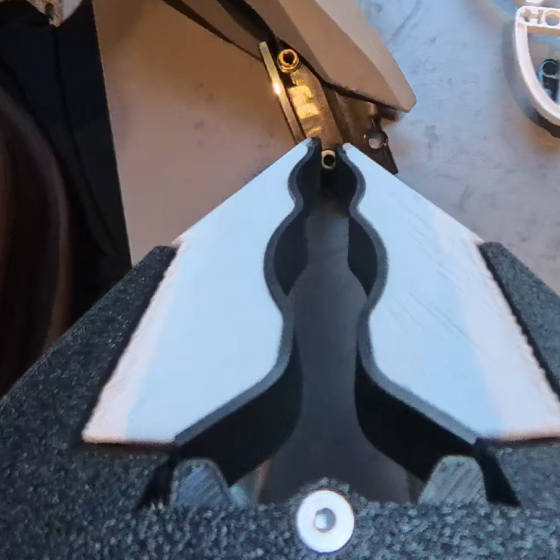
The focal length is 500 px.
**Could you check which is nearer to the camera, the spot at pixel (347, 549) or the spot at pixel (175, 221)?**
The spot at pixel (347, 549)

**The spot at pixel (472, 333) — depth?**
3 inches

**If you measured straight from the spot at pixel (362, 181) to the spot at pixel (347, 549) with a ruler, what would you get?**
3 inches

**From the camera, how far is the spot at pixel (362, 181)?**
4 inches

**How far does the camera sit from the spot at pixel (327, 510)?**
2 inches

